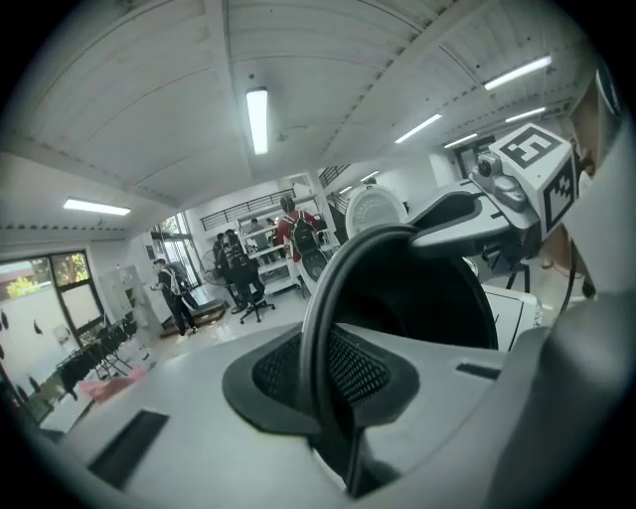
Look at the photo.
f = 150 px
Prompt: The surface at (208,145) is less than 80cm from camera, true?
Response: No.

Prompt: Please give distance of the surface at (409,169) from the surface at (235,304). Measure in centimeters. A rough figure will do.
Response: Approximately 701cm.

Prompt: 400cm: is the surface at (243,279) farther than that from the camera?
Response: No.

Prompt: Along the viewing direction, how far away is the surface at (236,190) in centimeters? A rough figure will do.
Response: Approximately 324cm.

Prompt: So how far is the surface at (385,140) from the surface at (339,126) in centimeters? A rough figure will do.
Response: Approximately 178cm.

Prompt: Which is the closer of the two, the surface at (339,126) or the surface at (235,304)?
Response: The surface at (339,126).

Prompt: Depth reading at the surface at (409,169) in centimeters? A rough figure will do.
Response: Approximately 456cm.

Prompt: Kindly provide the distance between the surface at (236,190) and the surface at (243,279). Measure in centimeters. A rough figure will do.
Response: Approximately 233cm.

